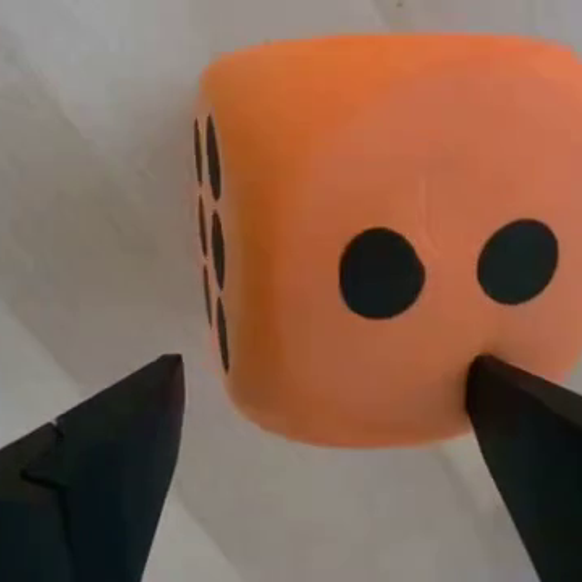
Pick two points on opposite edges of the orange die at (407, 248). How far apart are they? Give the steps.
Physical size ≈ 7.9 cm
Endpoints: (407, 34), (407, 447)
Size in the image = 447 - 34 = 413 px
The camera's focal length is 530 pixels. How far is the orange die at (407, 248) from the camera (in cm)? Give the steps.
Depth = focal length × physical size / size in the image = 530 × 7.9 / 413 = 10.1 cm
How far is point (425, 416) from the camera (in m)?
0.107
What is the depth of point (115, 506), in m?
0.072
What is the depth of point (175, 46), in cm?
13.7
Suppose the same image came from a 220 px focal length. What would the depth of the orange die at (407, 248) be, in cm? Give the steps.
Depth = focal length × physical size / size in the image = 220 × 7.9 / 413 = 4.2 cm
